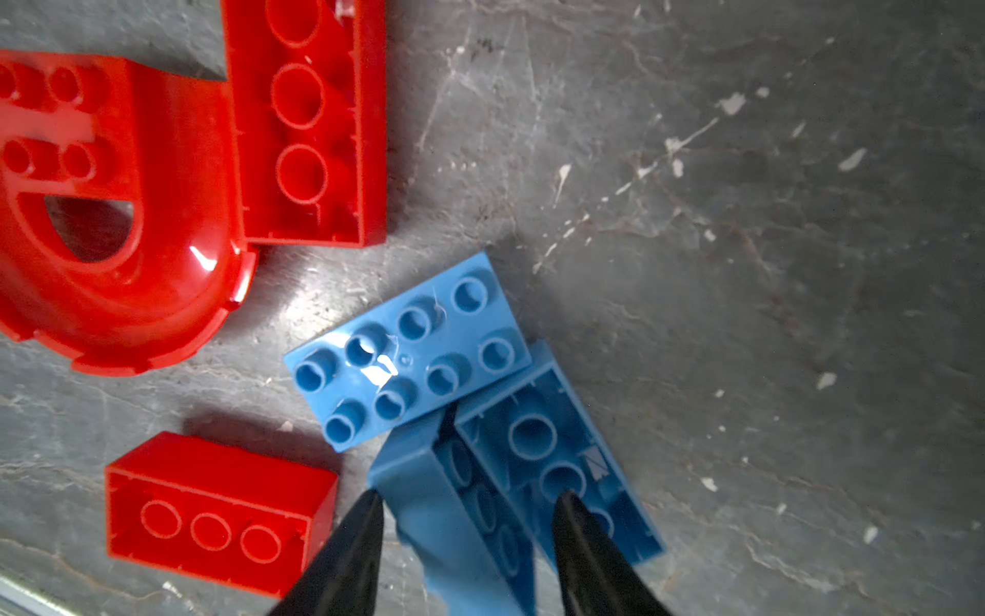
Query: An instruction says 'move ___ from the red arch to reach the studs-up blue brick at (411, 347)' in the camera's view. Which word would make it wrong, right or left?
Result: left
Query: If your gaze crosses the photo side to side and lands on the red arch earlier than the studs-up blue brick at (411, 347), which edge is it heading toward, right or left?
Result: right
